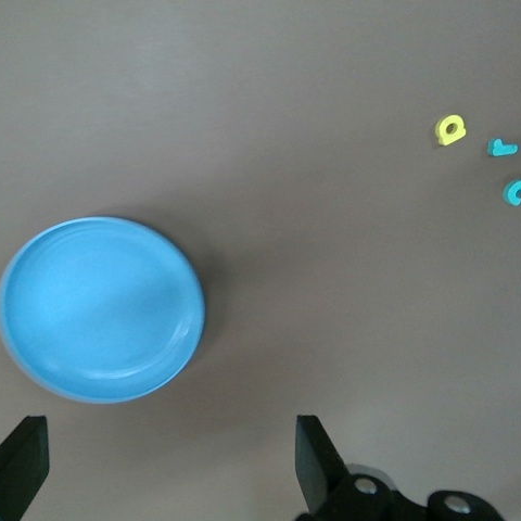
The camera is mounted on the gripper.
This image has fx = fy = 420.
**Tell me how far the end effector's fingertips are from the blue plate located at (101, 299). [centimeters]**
27.8 centimeters.

